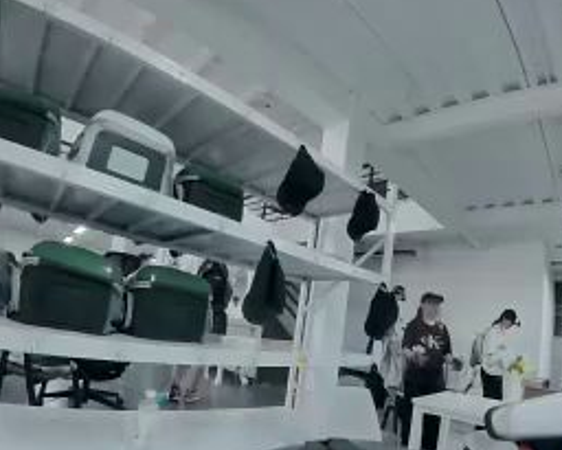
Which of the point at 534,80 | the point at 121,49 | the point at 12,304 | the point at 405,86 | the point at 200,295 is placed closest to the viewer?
the point at 12,304

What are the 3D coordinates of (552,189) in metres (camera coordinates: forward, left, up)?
(3.019, -3.006, 0.489)

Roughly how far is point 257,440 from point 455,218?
12.668 feet

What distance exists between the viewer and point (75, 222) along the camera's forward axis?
1.296 m

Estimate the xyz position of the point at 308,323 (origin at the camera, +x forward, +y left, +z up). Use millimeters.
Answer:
(2072, -173, -643)

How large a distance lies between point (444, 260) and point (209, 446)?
480.3 centimetres

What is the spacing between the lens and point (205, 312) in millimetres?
1151

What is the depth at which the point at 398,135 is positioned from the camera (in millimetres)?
2726

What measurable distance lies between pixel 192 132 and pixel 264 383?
3.587 metres

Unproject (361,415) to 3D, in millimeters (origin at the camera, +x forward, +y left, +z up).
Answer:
(1291, -348, -853)

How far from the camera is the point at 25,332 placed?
661 mm

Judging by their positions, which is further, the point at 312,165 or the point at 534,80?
the point at 534,80

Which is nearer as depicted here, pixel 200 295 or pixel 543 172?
pixel 200 295

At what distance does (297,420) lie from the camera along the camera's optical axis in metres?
1.633

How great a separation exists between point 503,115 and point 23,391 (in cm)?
387.2

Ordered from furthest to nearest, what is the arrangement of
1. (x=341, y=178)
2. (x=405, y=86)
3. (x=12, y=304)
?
1. (x=405, y=86)
2. (x=341, y=178)
3. (x=12, y=304)

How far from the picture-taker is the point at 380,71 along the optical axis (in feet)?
7.382

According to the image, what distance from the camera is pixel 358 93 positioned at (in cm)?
254.0

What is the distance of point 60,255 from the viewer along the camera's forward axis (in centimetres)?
86.0

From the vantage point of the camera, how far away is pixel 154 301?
1.042m

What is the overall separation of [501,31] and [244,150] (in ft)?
5.492

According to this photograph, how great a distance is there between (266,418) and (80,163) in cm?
147.3

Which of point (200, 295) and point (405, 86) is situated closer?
point (200, 295)
